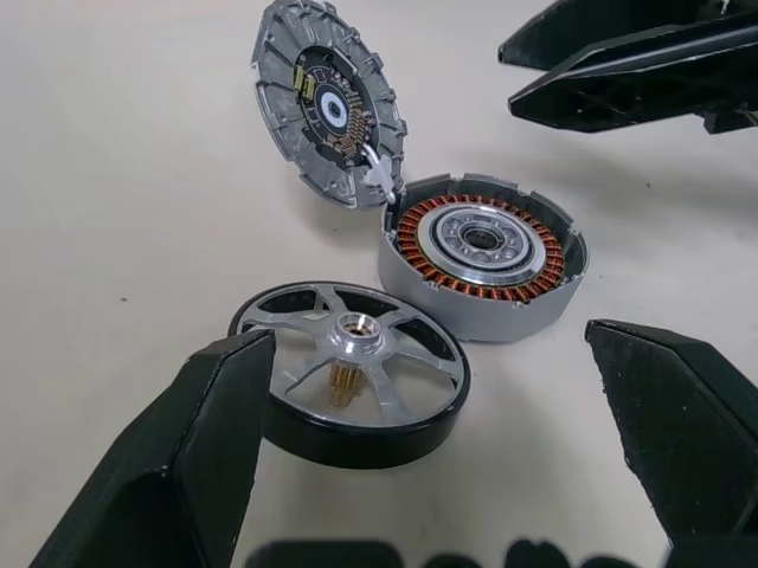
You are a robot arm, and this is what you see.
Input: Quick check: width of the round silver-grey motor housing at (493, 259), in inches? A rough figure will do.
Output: roughly 3 inches
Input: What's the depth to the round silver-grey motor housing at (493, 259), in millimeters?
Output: Its depth is about 190 millimeters.
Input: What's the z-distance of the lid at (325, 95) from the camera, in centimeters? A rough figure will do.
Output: I'd estimate 19 centimeters.
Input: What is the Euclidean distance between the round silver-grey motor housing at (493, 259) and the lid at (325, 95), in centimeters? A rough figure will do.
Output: Straight line: 10 centimeters.
